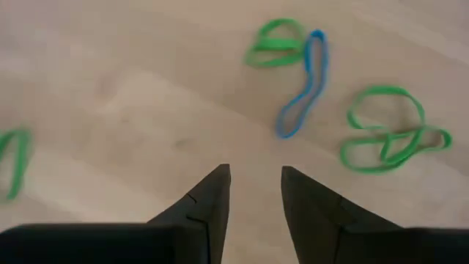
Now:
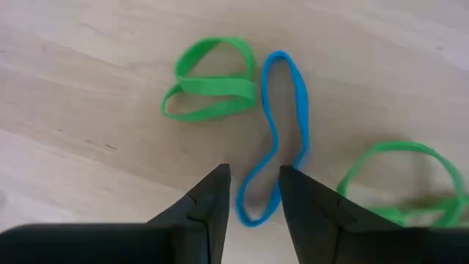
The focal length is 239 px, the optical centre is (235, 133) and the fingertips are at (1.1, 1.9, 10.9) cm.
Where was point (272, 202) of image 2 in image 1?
[299, 123]
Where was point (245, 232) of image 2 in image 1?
[278, 144]
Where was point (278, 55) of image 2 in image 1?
[316, 32]
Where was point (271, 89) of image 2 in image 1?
[309, 52]
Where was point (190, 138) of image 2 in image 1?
[259, 79]
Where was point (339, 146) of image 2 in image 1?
[347, 88]
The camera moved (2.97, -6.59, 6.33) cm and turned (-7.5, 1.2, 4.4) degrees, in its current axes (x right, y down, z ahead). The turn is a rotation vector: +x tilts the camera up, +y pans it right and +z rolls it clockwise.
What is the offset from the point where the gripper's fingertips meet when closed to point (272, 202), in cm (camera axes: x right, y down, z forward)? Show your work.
Same point in image 1: (299, 123)
Lens distortion: small
Without the rotation = (299, 123) rotated by (7.5, -1.2, -4.4) degrees = (292, 87)
Parallax in y = 87 - 202 = -115 px
Pixels from centre = 87 - 133 = -46 px
Depth = (focal length × move down - pixels from centre × move ahead) / parallax = (239 × (-6.59) - (-46) × 6.33) / (-115) = (-1575.01 - (-291.18)) / (-115) = -1283.83 / (-115) = 11.2 cm
Right of the camera = (x - centre x) × depth / focal length = (272 - 235) × 11.2 / 239 = 1.7 cm
Down from the camera = (y - centre y) × depth / focal length = (202 - 133) × 11.2 / 239 = 3.2 cm
Offset = (right, down, depth) - fingertips = (1.7, 3.2, 11.2) - (1.1, 1.9, 10.9) = (0.6, 1.3, 0.3) cm
Between the fingers? maybe
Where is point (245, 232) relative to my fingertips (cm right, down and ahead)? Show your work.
Same point in image 1: (278, 144)
Lens distortion: small
Without the rotation = (278, 144) rotated by (7.5, -1.2, -4.4) degrees = (273, 110)
Parallax in y = 110 - 232 = -122 px
Pixels from centre = 110 - 133 = -23 px
Depth = (focal length × move down - pixels from centre × move ahead) / parallax = (239 × (-6.59) - (-23) × 6.33) / (-122) = (-1575.01 - (-145.59)) / (-122) = -1429.42 / (-122) = 11.7 cm
Right of the camera = (x - centre x) × depth / focal length = (245 - 235) × 11.7 / 239 = 0.5 cm
Down from the camera = (y - centre y) × depth / focal length = (232 - 133) × 11.7 / 239 = 4.8 cm
Offset = (right, down, depth) - fingertips = (0.5, 4.8, 11.7) - (1.1, 1.9, 10.9) = (-0.6, 2.9, 0.8) cm
Between the fingers? no
